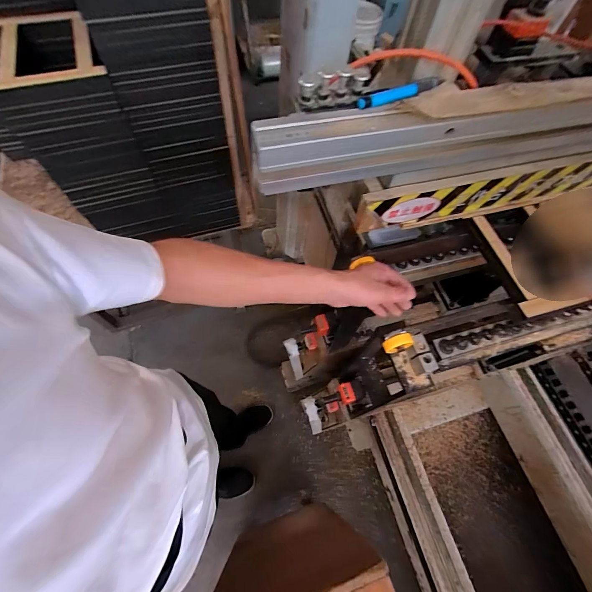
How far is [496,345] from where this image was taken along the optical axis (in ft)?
2.201

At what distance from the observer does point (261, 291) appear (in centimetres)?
44.5

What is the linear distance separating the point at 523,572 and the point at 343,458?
32.97 inches

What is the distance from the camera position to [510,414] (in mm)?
1327

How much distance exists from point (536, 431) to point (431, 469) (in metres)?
0.450

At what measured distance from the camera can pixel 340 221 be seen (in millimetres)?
759

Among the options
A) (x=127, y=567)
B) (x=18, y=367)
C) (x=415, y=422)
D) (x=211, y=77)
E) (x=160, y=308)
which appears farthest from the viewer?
(x=160, y=308)

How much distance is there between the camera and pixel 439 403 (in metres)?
1.443

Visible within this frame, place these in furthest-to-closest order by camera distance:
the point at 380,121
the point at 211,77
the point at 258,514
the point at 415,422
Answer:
1. the point at 415,422
2. the point at 258,514
3. the point at 211,77
4. the point at 380,121

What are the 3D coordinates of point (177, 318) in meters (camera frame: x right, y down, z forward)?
(-0.589, 0.114, 1.566)

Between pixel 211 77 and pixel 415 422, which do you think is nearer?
pixel 211 77

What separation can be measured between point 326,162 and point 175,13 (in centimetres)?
37.2

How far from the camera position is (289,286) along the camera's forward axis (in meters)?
0.446

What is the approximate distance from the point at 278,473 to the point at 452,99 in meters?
1.391

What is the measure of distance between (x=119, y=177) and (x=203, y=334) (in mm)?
990

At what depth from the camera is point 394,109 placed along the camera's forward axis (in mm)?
367

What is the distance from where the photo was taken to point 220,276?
16.49 inches

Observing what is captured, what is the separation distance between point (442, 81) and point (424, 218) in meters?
0.220

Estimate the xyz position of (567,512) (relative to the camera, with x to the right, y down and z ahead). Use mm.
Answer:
(1022, 813, 1179)

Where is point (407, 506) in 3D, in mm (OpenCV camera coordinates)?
(374, 705, 1049)

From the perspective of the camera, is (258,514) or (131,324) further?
(131,324)

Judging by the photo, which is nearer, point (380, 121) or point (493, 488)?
point (380, 121)

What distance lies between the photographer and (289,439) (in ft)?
4.551
